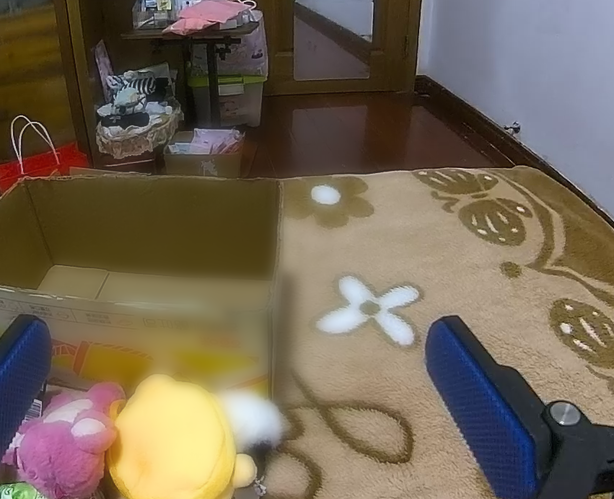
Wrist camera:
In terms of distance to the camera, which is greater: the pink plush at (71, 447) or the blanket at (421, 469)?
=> The blanket
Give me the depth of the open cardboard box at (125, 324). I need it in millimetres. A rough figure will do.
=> 246 mm
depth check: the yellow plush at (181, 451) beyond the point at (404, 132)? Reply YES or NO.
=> NO
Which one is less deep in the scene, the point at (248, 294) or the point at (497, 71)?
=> The point at (248, 294)
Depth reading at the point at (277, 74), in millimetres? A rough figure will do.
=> 1954 mm
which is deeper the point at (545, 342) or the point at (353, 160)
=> The point at (353, 160)
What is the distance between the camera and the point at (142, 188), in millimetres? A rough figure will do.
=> 348 mm
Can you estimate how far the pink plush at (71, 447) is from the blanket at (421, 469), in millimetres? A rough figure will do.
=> 219 mm
